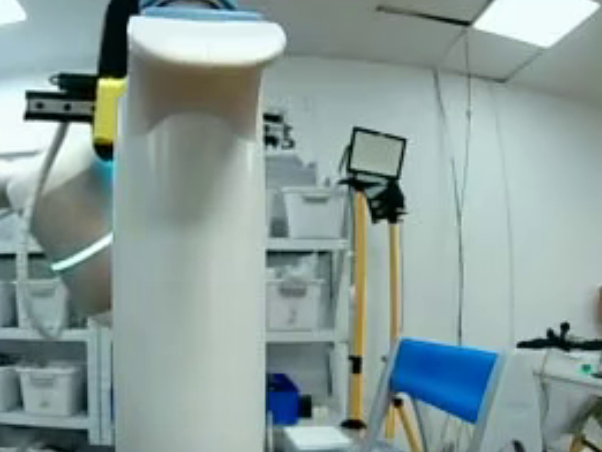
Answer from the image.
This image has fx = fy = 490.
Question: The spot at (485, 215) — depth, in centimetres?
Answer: 304.9 cm.

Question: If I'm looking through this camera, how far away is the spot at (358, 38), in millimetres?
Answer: 2811 mm.

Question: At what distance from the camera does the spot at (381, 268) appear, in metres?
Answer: 2.802 m.

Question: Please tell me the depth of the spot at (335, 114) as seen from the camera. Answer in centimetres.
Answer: 297.3 cm.

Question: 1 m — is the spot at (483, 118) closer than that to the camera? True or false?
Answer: False.

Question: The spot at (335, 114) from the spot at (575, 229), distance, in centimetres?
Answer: 192.5 cm.

